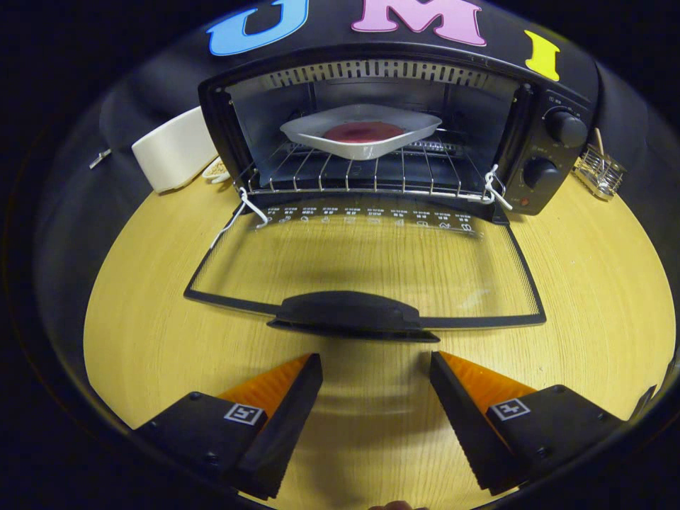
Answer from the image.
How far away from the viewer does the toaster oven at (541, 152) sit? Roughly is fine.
Roughly 0.12 meters

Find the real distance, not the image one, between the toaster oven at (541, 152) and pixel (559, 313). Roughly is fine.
Roughly 0.17 meters

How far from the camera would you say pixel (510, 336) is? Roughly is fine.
Roughly 0.13 meters

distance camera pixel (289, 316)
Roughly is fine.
Roughly 0.14 meters

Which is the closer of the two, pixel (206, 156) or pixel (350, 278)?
Pixel (350, 278)

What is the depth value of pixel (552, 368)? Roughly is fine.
Roughly 0.10 meters

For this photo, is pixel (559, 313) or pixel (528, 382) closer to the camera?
Pixel (528, 382)

